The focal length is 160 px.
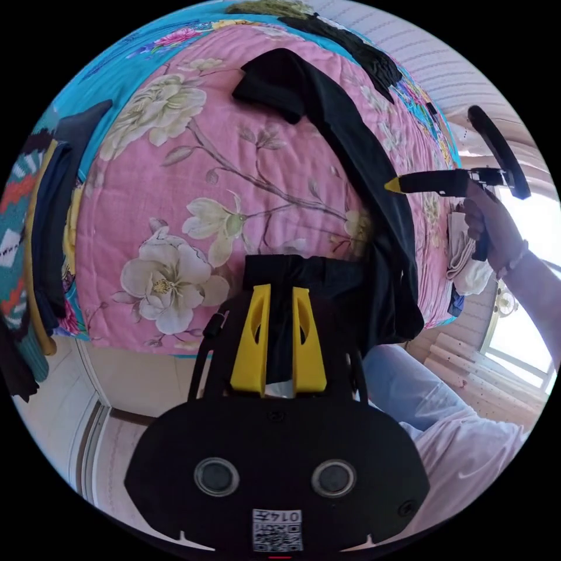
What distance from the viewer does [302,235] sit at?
8.68 inches

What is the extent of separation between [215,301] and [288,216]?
145mm

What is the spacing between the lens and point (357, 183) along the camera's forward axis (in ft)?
0.767

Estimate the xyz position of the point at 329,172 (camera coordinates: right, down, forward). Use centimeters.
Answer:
(7.1, -17.3, 21.4)

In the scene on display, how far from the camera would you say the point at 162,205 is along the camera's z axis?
14.2 centimetres

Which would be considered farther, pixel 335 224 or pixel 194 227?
pixel 335 224

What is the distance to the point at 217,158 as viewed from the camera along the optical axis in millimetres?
154

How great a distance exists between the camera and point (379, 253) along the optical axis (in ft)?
0.832

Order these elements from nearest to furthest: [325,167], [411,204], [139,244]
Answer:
1. [139,244]
2. [325,167]
3. [411,204]

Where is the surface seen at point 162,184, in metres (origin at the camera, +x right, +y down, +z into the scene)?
(-0.140, -0.114, 0.136)

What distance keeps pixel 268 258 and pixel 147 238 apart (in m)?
0.147

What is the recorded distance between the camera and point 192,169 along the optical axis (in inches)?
5.74

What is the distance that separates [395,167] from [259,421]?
50.5cm

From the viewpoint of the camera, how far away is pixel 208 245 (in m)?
0.174

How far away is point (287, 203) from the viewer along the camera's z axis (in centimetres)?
20.1

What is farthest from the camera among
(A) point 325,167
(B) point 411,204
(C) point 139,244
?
(B) point 411,204

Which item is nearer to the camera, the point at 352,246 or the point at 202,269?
the point at 202,269

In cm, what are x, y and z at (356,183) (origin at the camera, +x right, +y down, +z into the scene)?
(12.3, -17.3, 23.5)

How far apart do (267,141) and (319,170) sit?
0.287 feet

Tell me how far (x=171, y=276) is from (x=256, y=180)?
0.507 ft

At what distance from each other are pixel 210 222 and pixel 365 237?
0.248 meters

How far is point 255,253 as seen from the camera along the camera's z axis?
0.654 feet

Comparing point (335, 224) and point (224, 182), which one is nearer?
point (224, 182)
